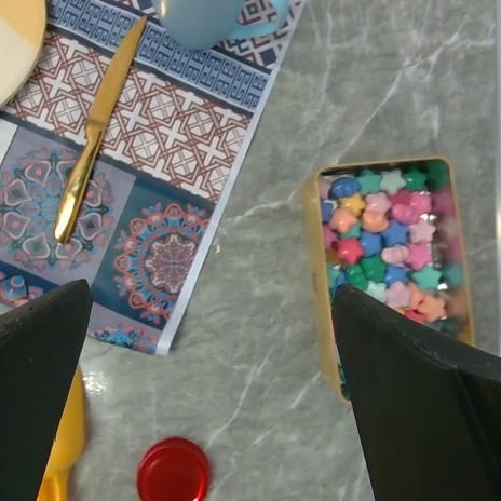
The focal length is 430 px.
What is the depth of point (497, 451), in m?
0.06
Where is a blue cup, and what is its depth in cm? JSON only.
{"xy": [199, 14], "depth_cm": 31.7}
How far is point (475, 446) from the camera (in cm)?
6.3
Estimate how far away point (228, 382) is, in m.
0.38
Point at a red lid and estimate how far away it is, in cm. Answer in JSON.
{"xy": [175, 468], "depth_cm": 36.0}
